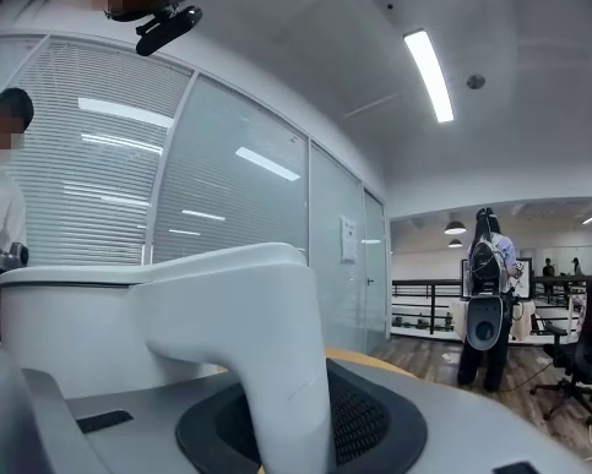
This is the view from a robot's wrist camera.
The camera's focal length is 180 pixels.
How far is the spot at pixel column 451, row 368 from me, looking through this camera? The estimated depth of the spot at pixel column 451, row 368 from the camera is 1.334 meters.
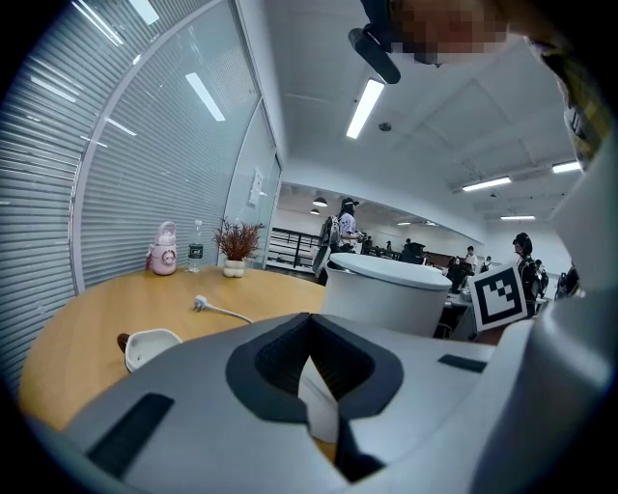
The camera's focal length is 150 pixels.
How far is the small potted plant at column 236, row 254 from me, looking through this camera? The estimated depth of the small potted plant at column 236, row 254 from the camera is 0.594 meters.
